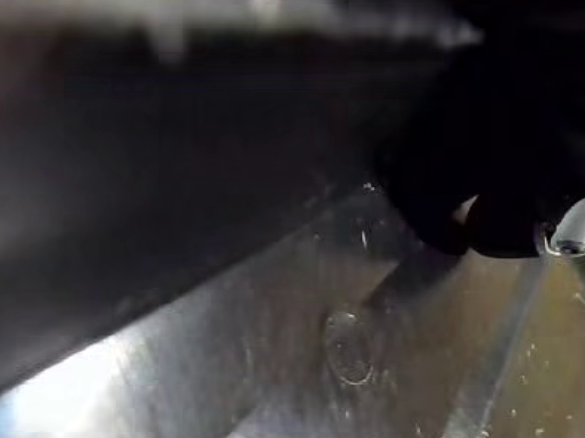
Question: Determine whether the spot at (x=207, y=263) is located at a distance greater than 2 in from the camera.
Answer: Yes.

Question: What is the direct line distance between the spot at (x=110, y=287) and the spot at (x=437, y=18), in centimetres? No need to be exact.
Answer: I'd say 7 cm.

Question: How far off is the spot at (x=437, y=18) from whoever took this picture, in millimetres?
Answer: It's roughly 79 mm from the lens.

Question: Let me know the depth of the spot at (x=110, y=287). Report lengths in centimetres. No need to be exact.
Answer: Estimated at 7 cm.

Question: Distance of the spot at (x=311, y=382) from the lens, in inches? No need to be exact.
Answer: Looks like 3 in.

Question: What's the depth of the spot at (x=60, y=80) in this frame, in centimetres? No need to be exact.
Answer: 6 cm or so.

